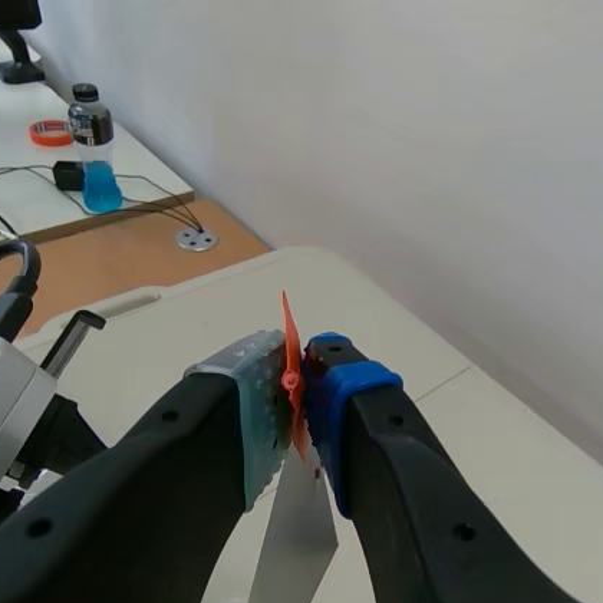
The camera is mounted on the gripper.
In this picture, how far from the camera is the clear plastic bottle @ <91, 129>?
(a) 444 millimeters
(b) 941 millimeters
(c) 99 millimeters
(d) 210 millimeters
(b) 941 millimeters
